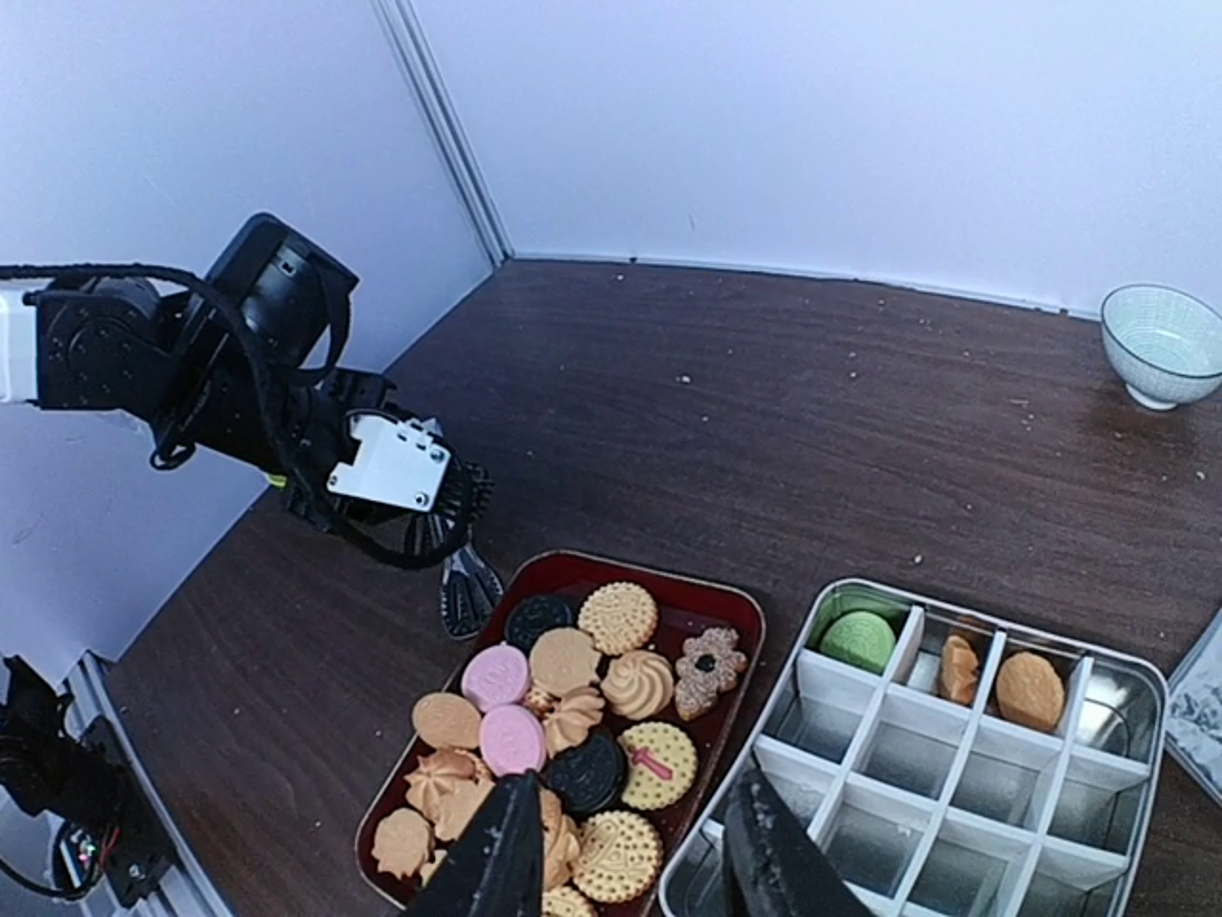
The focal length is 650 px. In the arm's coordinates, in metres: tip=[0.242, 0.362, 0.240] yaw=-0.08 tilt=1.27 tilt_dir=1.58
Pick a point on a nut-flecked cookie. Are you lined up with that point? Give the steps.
Nut-flecked cookie: at (617, 616)
Spot straight below the gripper: below the picture
Gap right in the picture ≈ -0.066 m
Gap up in the picture ≈ 0.182 m
Picture right, in the arm's axes = (cos(yaw), sin(yaw)) = (cos(-0.08), sin(-0.08)) = (0.997, -0.080)
Picture up, in the arm's axes = (-sin(yaw), cos(yaw)) = (0.080, 0.997)
Move = gap right * picture right + gap up * picture up = -0.066 * (0.997, -0.080) + 0.182 * (0.080, 0.997) = (-0.051, 0.187) m
Goal = tip + move = (0.242, 0.362) + (-0.051, 0.187) = (0.191, 0.549) m
Length of the move = sqrt((-0.051)^2 + 0.187^2) = 0.194 m
Lined up (within 0.02 m)? 0.194 >= 0.02, so no
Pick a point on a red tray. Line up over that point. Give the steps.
Red tray: at (694, 606)
Spot straight below the gripper: below the picture
Gap right in the picture ≈ -0.022 m
Gap up in the picture ≈ 0.185 m
Picture right, in the arm's axes = (cos(yaw), sin(yaw)) = (cos(-0.08), sin(-0.08)) = (0.997, -0.080)
Picture up, in the arm's axes = (-sin(yaw), cos(yaw)) = (0.080, 0.997)
Move = gap right * picture right + gap up * picture up = -0.022 * (0.997, -0.080) + 0.185 * (0.080, 0.997) = (-0.007, 0.186) m
Goal = tip + move = (0.242, 0.362) + (-0.007, 0.186) = (0.235, 0.548) m
Length of the move = sqrt((-0.007)^2 + 0.186^2) = 0.186 m
Lined up before the move (within 0.02 m)? 0.186 >= 0.02, so no
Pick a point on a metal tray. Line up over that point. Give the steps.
Metal tray: at (948, 810)
Spot straight below the gripper: below the picture
Gap right in the picture ≈ 0.082 m
Gap up in the picture ≈ 0.029 m
Picture right, in the arm's axes = (cos(yaw), sin(yaw)) = (cos(-0.08), sin(-0.08)) = (0.997, -0.080)
Picture up, in the arm's axes = (-sin(yaw), cos(yaw)) = (0.080, 0.997)
Move = gap right * picture right + gap up * picture up = 0.082 * (0.997, -0.080) + 0.029 * (0.080, 0.997) = (0.084, 0.022) m
Goal = tip + move = (0.242, 0.362) + (0.084, 0.022) = (0.326, 0.384) m
Length of the move = sqrt(0.084^2 + 0.022^2) = 0.087 m
Lined up before the move (within 0.02 m)? 0.087 >= 0.02, so no
